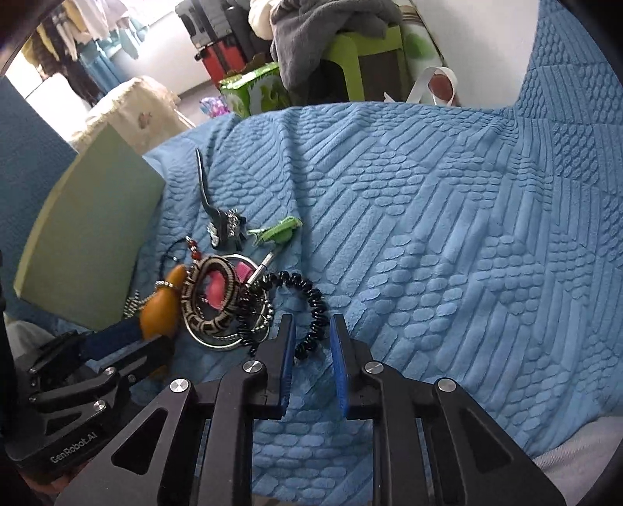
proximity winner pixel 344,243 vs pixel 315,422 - pixel 315,422
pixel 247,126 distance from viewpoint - 242 mm
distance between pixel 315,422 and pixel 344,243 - 112 mm
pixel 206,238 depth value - 181 mm
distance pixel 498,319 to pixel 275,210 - 175 mm
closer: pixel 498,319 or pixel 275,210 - pixel 498,319
